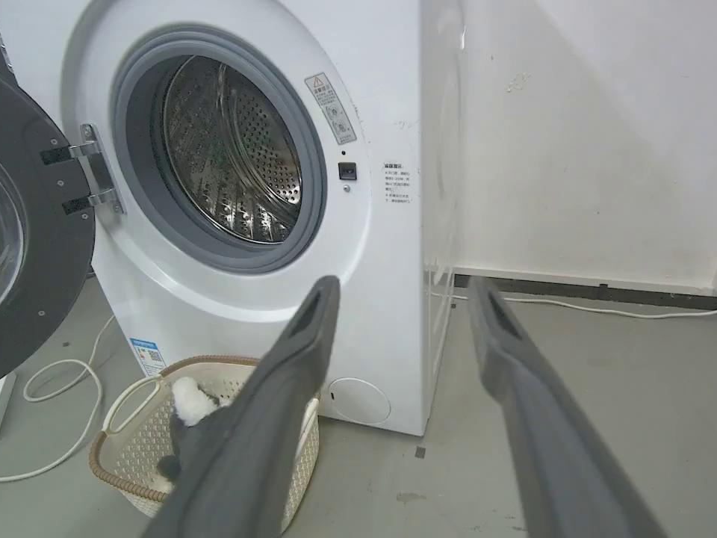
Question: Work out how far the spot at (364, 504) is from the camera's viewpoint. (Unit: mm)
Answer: 564 mm

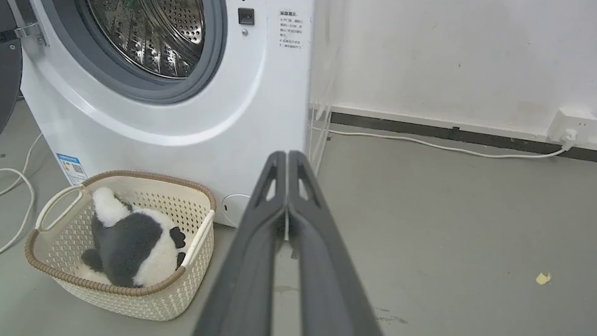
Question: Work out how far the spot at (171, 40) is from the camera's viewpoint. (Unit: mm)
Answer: 494 mm

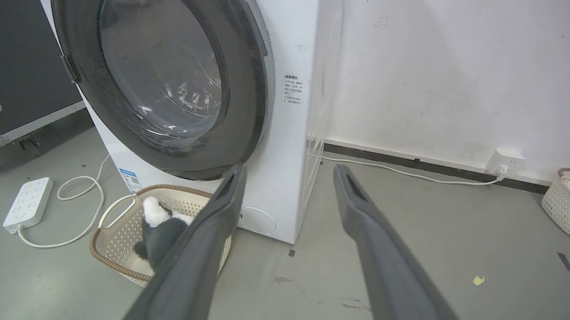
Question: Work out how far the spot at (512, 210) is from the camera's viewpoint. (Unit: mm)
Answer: 744 mm

